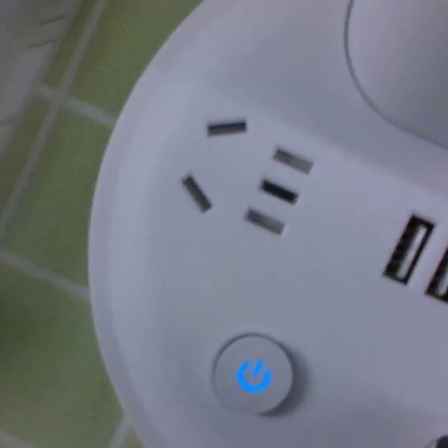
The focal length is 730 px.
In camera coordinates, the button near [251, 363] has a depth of 0.15 m.
